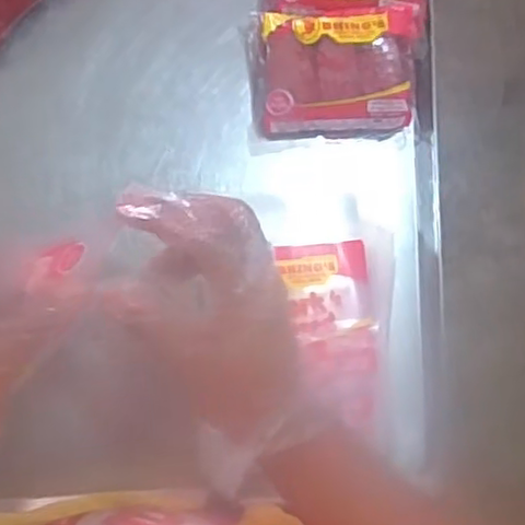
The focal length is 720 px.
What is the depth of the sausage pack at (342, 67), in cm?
60.5
